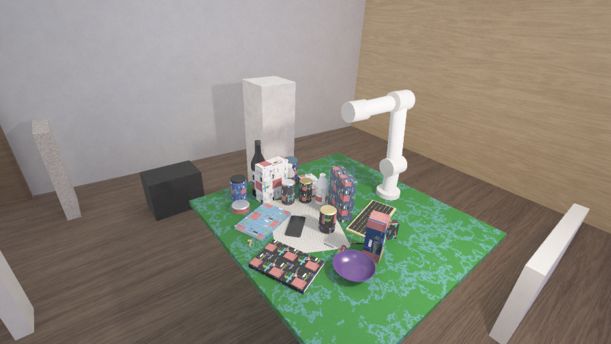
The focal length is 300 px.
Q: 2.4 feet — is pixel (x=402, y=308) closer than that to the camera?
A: No.
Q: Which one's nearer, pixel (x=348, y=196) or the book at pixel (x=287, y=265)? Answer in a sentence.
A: For pixel (x=348, y=196) versus the book at pixel (x=287, y=265), closer to the camera is the book at pixel (x=287, y=265).
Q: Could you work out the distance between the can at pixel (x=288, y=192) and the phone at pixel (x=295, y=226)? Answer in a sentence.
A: Measured in 3D, the distance from the can at pixel (x=288, y=192) to the phone at pixel (x=295, y=226) is 0.6 feet.
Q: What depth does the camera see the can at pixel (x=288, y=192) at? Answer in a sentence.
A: The photo places the can at pixel (x=288, y=192) at a depth of 4.8 feet.
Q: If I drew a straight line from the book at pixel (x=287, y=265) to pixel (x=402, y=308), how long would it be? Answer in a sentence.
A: The book at pixel (x=287, y=265) and pixel (x=402, y=308) sit about 1.4 feet from each other.
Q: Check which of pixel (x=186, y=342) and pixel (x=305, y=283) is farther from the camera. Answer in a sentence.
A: Of pixel (x=186, y=342) and pixel (x=305, y=283), the more remote from the camera is pixel (x=186, y=342).
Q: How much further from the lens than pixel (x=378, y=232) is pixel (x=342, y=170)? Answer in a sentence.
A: The front-to-back separation from pixel (x=378, y=232) back to pixel (x=342, y=170) is 0.9 feet.
